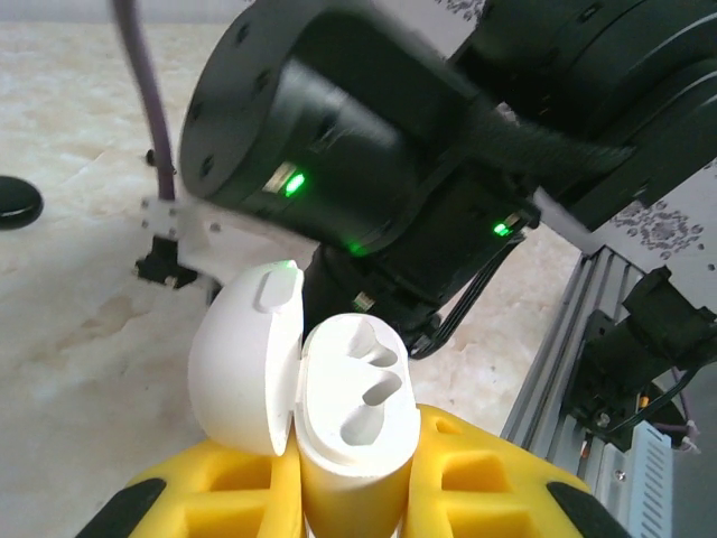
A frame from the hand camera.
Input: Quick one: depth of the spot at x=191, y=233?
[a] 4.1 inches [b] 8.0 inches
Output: [b]
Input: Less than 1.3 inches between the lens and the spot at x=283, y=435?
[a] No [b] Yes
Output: [a]
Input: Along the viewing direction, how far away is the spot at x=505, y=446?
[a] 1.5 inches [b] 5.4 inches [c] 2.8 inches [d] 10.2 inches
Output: [c]
